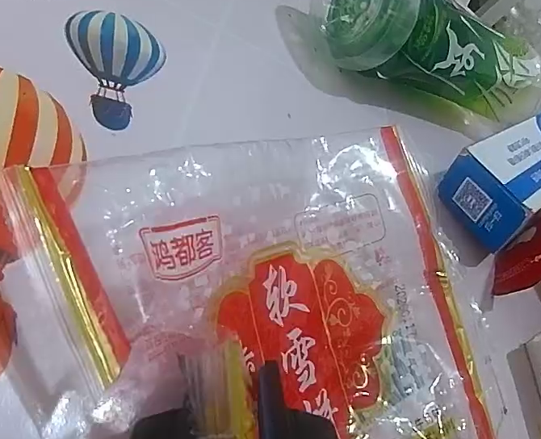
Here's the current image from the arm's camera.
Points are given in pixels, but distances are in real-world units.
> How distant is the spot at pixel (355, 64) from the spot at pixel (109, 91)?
roughly 13.3 centimeters
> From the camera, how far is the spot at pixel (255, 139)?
19.1 centimeters from the camera.
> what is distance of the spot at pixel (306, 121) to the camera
Looks like 21.6 centimeters.
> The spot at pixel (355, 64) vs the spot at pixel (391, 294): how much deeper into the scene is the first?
It's 6.8 centimeters farther away.
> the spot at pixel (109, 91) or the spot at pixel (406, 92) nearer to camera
The spot at pixel (109, 91), it seems.
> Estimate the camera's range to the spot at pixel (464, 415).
Looks like 17.0 centimeters.
